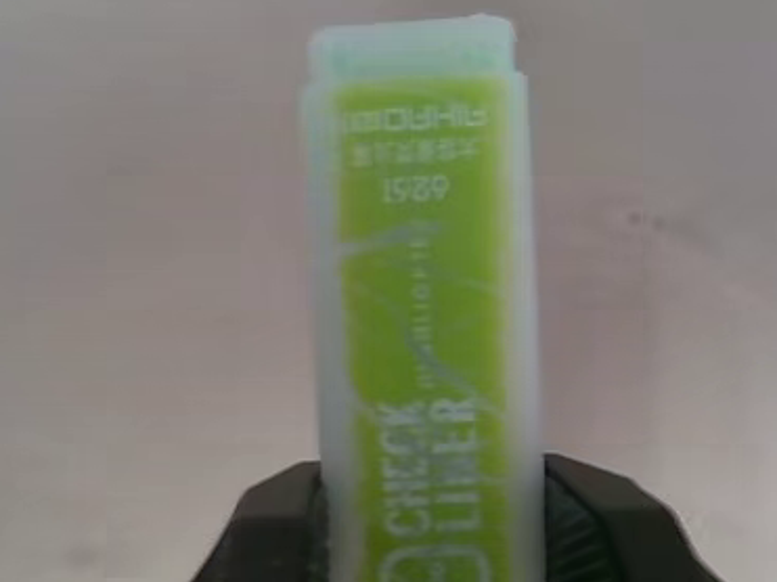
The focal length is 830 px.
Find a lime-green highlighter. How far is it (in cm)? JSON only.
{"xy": [422, 474], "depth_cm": 8.5}
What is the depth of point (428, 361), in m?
0.085
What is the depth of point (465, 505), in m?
0.085
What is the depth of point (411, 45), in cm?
8.6
